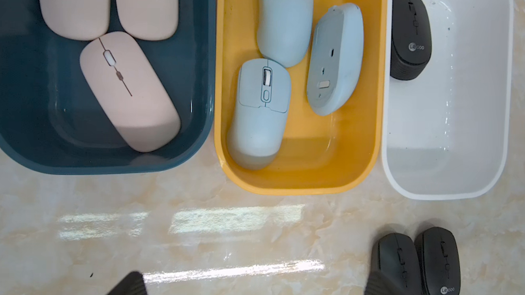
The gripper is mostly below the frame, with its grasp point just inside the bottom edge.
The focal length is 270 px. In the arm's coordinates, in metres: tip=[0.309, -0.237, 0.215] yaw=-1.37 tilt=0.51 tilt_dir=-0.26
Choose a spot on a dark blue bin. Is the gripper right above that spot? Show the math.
Dark blue bin: pixel (49, 124)
Spot straight below the gripper: (213, 185)
Gap right in the image ≈ -0.152 m
Gap up in the image ≈ 0.062 m
Image right, in the arm's axes = (cos(yaw), sin(yaw)) = (cos(-1.37), sin(-1.37)) = (0.199, -0.980)
Image up, in the arm's axes = (-sin(yaw), cos(yaw)) = (0.980, 0.199)
Move = gap right * image right + gap up * image up = -0.152 * (0.199, -0.980) + 0.062 * (0.980, 0.199) = (0.031, 0.161) m
Target = tip + move = (0.309, -0.237) + (0.031, 0.161) = (0.340, -0.076) m
Distance to move = sqrt(0.031^2 + 0.161^2) = 0.164 m
Lined up (within 0.02 m)? 0.164 >= 0.02, so no
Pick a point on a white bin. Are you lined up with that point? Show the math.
White bin: pixel (446, 109)
Spot straight below the gripper: (213, 185)
Gap right in the image ≈ 0.309 m
Gap up in the image ≈ 0.081 m
Image right, in the arm's axes = (cos(yaw), sin(yaw)) = (cos(-1.37), sin(-1.37)) = (0.199, -0.980)
Image up, in the arm's axes = (-sin(yaw), cos(yaw)) = (0.980, 0.199)
Move = gap right * image right + gap up * image up = 0.309 * (0.199, -0.980) + 0.081 * (0.980, 0.199) = (0.141, -0.287) m
Target = tip + move = (0.309, -0.237) + (0.141, -0.287) = (0.450, -0.524) m
Distance to move = sqrt(0.141^2 + (-0.287)^2) = 0.320 m
Lined up (within 0.02 m)? 0.320 >= 0.02, so no
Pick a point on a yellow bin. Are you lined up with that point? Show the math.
Yellow bin: pixel (328, 155)
Spot straight below the gripper: (213, 185)
Gap right in the image ≈ 0.134 m
Gap up in the image ≈ 0.028 m
Image right, in the arm's axes = (cos(yaw), sin(yaw)) = (cos(-1.37), sin(-1.37)) = (0.199, -0.980)
Image up, in the arm's axes = (-sin(yaw), cos(yaw)) = (0.980, 0.199)
Move = gap right * image right + gap up * image up = 0.134 * (0.199, -0.980) + 0.028 * (0.980, 0.199) = (0.054, -0.126) m
Target = tip + move = (0.309, -0.237) + (0.054, -0.126) = (0.363, -0.363) m
Distance to move = sqrt(0.054^2 + (-0.126)^2) = 0.137 m
Lined up (within 0.02 m)? 0.137 >= 0.02, so no
